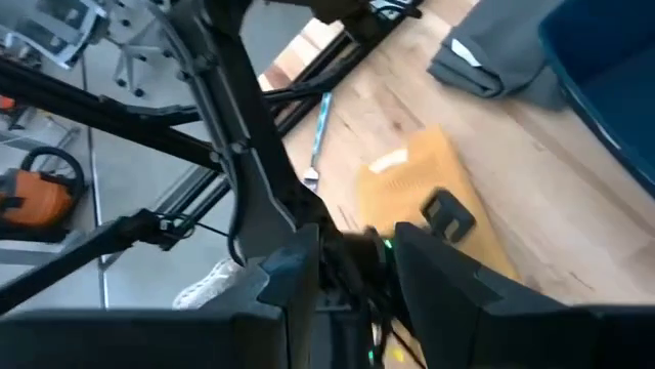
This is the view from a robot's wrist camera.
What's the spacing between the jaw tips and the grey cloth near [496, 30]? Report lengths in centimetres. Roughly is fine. 44
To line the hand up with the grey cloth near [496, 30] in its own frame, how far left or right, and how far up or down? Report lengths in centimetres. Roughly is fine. right by 21 and up by 9
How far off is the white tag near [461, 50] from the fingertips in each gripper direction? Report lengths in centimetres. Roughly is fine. right by 17, up by 7 and forward by 39
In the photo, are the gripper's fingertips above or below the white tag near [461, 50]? below
